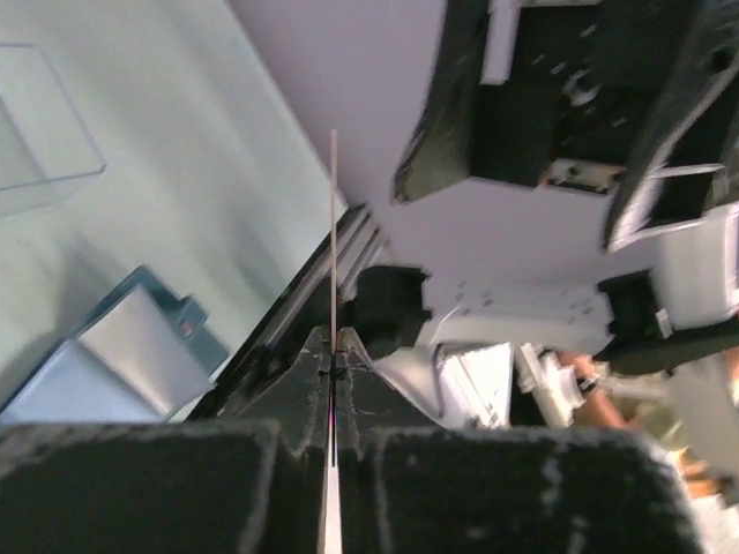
what is distance of the spot at column 77, row 335 to the camera
Answer in centimetres.

approx. 34.4cm

What's the range from the camera to the spot at column 424, row 203? Answer in centimetres.

approx. 79.5cm

How far from the spot at column 77, row 335 is the spot at column 461, row 143? Answer in centimetres.

approx. 29.2cm

Say which is nearer to the lens: the spot at column 601, row 390 or the spot at column 583, row 75.

the spot at column 583, row 75

Between the spot at column 319, row 379 and the spot at column 540, row 40, which is nearer the lens?

the spot at column 319, row 379

distance from camera to the spot at column 461, row 143? Answer in centimetres.

approx. 24.9cm

